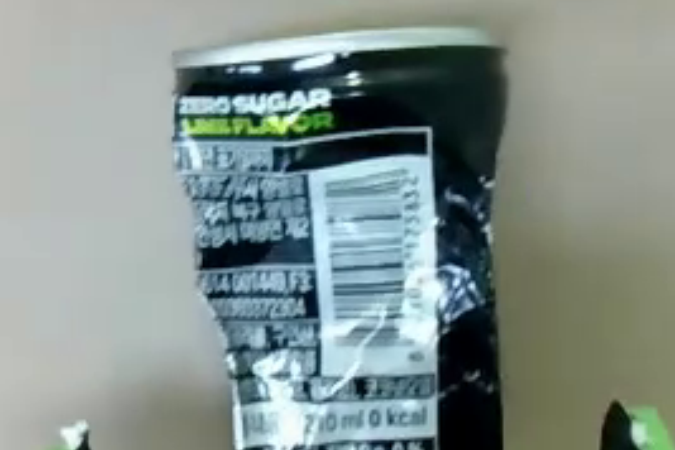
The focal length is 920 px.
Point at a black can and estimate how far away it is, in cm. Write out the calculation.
Location: (350, 393)
Opposite edges: (232, 390), (500, 388)
Size in the image = √((500 - 232)² + (390 - 388)²) = 268 px
Real size ≈ 3.4 cm
Distance = focal length · real size / size in the image = 920 · 3.4 / 268 = 11.7 cm
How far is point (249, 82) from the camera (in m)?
0.110
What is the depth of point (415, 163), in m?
0.110
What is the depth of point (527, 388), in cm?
13.6
